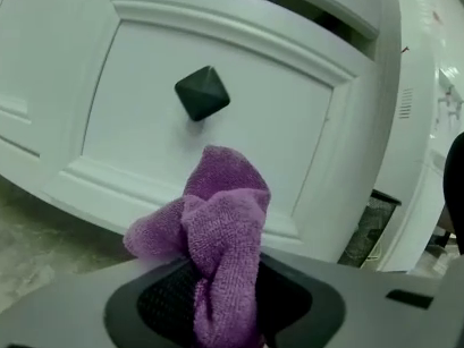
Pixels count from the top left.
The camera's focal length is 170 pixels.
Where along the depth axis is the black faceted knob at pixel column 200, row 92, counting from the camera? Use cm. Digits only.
10.8
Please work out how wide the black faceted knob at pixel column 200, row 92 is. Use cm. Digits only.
3.0
